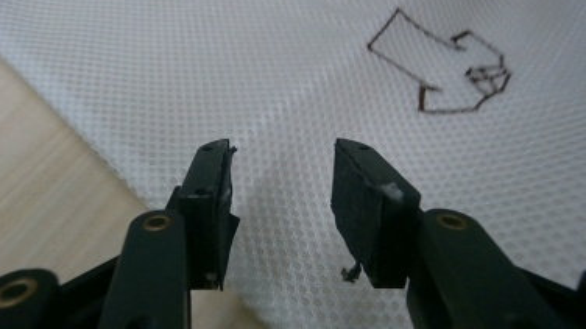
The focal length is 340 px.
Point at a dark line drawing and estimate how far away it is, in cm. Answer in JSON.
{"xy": [488, 77], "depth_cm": 16.9}
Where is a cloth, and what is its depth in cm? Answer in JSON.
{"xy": [410, 53], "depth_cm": 17.5}
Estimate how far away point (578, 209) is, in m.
0.132
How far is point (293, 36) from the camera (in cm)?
18.1
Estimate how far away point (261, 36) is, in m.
0.180
